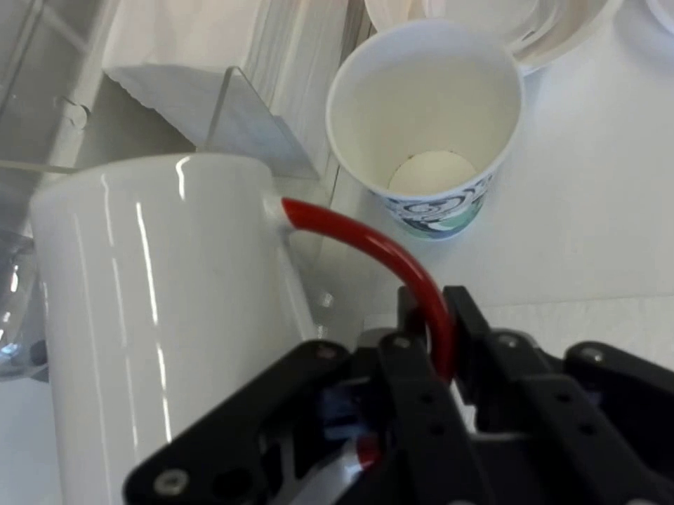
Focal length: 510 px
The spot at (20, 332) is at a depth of 0.173 m.
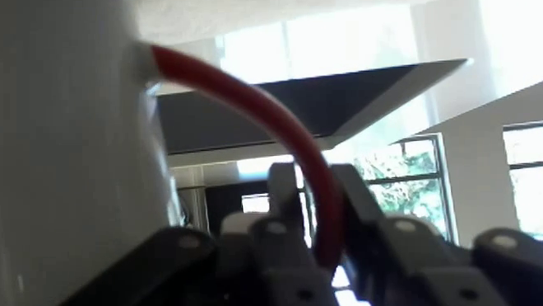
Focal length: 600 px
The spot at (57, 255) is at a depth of 0.119 m.
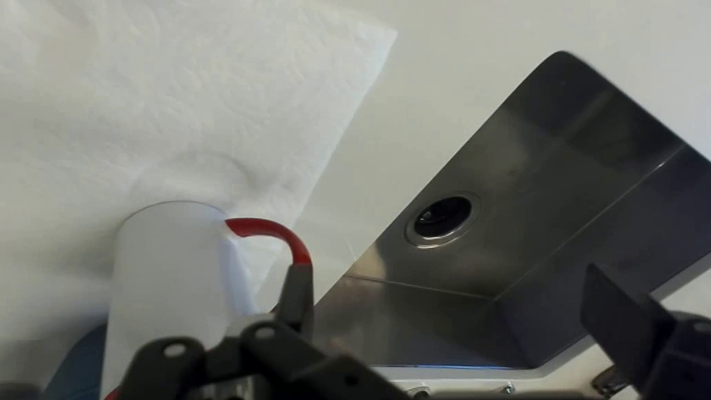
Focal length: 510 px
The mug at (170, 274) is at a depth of 0.255 m.
